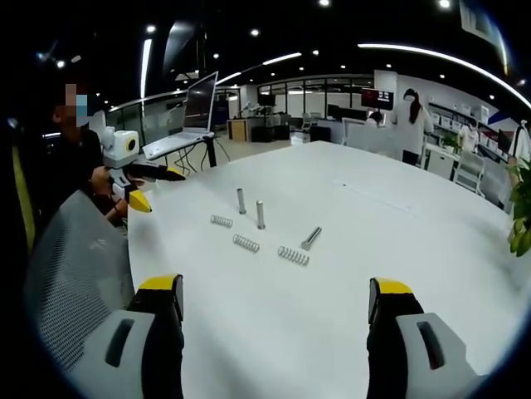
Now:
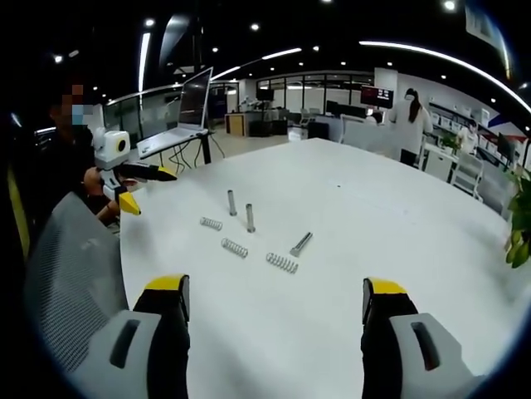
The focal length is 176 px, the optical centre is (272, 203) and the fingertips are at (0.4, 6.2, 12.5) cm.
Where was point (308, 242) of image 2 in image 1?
[318, 236]
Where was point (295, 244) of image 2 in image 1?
[306, 238]
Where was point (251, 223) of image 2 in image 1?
[261, 220]
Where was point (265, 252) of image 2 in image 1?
[276, 246]
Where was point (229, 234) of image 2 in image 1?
[240, 231]
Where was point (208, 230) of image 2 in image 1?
[219, 228]
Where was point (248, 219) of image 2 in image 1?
[258, 216]
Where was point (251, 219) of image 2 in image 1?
[261, 217]
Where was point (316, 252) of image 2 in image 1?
[325, 246]
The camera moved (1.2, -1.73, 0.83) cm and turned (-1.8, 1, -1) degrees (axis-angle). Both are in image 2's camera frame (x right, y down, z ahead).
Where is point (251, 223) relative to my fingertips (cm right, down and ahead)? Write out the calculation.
Same point in image 1: (261, 220)
Lens distortion: small
Corrected for the turn = (261, 220) rotated by (1.8, -1, 1) degrees = (258, 214)
Disparity in y = 214 - 223 = -9 px, too small to triangulate
Estimated depth: about 33.0 cm
Right of the camera = (x - centre x) * depth / focal length = (251 - 272) * 33.0 / 176 = -3.9 cm
Down from the camera = (y - centre y) * depth / focal length = (223 - 203) * 33.0 / 176 = 3.8 cm
Offset = (right, down, depth) - fingertips = (-3.9, 3.8, 33.0) - (0.4, 6.2, 12.5) = (-4.3, -2.4, 20.5) cm
Between the fingers? no
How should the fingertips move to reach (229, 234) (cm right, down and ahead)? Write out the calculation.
Same point in image 1: (240, 231)
Lens distortion: small
Corrected for the turn = (240, 231) rotated by (1.8, -1, 1) degrees = (237, 225)
Disparity in y = 225 - 234 = -9 px, too small to triangulate
Estimated depth: about 33.2 cm
Right of the camera: about -8.4 cm
Down from the camera: about 6.1 cm
Offset = (right, down, depth) - fingertips = (-8.4, 6.1, 33.2) - (0.4, 6.2, 12.5) = (-8.8, -0.1, 20.7) cm
Between the fingers? no
